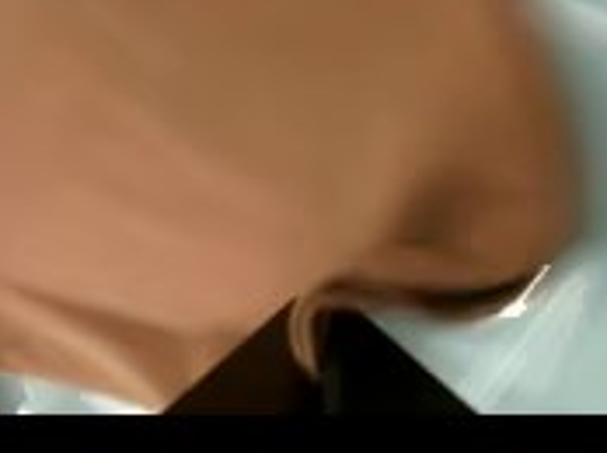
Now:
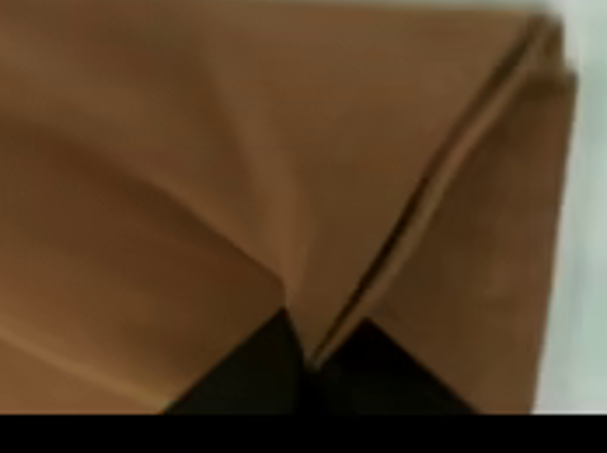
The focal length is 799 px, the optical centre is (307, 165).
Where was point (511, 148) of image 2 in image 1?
out of view
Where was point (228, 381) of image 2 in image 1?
on the gripper
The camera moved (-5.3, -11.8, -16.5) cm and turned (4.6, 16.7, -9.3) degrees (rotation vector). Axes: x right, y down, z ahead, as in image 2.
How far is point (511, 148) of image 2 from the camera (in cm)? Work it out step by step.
In image 1: out of view, so can't triangulate
Depth by eye ≈ 25.0 cm
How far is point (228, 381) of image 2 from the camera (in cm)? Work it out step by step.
In image 1: it moves with the camera, so can't triangulate
Depth by eye ≈ 14.2 cm
